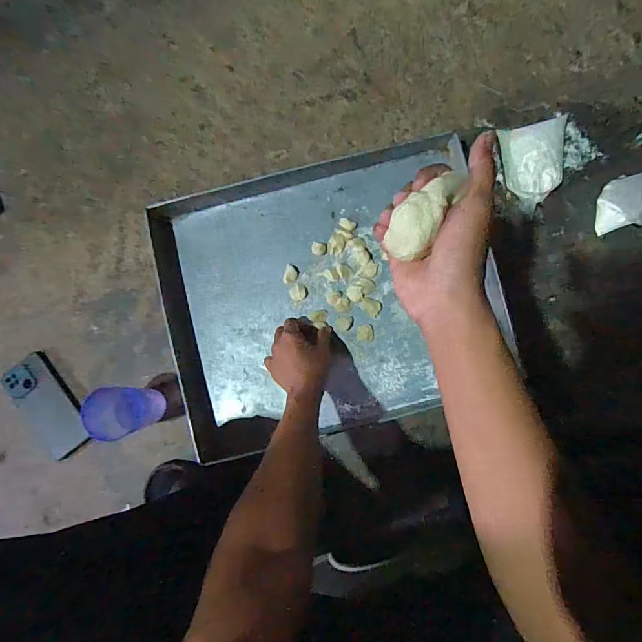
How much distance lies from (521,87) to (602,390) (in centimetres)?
55.8

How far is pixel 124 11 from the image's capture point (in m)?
0.810

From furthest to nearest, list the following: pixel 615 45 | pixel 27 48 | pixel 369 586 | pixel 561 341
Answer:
pixel 27 48, pixel 615 45, pixel 561 341, pixel 369 586

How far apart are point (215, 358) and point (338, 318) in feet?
0.699

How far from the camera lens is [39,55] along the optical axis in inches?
32.17

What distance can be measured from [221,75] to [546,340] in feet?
2.429

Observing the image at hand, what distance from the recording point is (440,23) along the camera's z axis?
29.38 inches

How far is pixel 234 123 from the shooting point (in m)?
0.767

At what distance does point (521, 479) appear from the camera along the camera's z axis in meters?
0.266

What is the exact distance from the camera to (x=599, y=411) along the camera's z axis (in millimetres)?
682

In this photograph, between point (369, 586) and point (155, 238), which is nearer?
point (369, 586)

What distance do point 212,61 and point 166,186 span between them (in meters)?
0.248

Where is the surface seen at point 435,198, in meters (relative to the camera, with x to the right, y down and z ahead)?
(0.083, -0.087, 0.289)

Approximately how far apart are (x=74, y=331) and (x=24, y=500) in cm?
29.2

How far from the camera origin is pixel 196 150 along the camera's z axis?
76.4cm

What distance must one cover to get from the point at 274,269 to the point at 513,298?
1.360 feet

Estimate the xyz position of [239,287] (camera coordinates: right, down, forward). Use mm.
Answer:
(-132, -55, 708)

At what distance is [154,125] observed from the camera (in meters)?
0.773

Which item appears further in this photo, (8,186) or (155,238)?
(8,186)

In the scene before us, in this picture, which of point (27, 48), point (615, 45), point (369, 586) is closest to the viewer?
point (369, 586)

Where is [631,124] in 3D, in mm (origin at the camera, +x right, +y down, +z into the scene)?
(551, -346, 688)

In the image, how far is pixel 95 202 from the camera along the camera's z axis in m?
0.756
